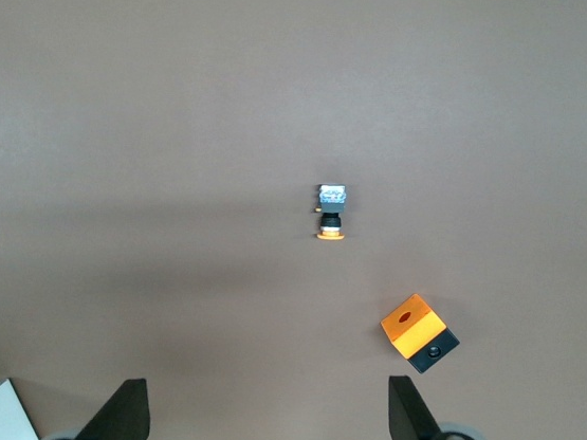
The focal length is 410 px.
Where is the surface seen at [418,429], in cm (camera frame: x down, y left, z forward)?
(5.9, -3.5, 11.2)

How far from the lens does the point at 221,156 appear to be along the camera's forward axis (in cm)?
58.4

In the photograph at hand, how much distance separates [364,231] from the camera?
1.976ft

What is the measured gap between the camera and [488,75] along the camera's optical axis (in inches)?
22.40

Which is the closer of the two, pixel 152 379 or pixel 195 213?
pixel 195 213

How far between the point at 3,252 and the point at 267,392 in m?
0.451

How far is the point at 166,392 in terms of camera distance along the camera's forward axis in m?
0.640

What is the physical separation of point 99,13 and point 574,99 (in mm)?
663

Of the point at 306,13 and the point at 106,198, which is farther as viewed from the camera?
the point at 106,198

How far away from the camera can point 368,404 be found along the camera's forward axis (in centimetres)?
64.7

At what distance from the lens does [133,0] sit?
1.808ft

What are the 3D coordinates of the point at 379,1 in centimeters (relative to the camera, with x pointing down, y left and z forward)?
(-29.2, -11.4, 55.3)

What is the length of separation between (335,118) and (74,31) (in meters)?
0.372

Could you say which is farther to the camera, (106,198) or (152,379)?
(152,379)

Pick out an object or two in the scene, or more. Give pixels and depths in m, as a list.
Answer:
- button [330, 215]: 0.587 m

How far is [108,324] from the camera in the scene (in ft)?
2.036

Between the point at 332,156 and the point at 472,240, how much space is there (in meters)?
0.244

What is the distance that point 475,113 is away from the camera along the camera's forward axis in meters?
0.577
